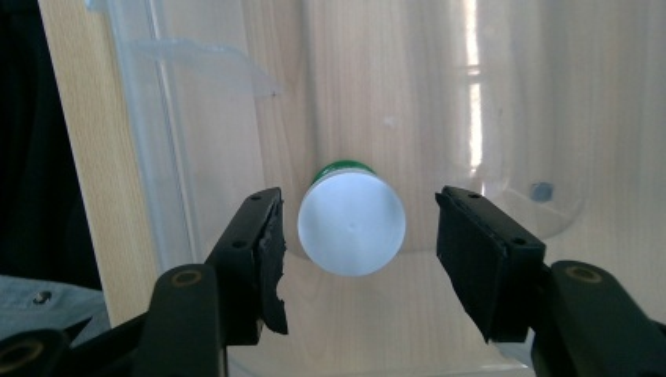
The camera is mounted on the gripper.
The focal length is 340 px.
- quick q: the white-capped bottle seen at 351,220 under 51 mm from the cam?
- No.
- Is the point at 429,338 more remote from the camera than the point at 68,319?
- No.
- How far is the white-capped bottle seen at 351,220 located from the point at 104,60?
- 151 mm.
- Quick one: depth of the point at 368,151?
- 179 mm.
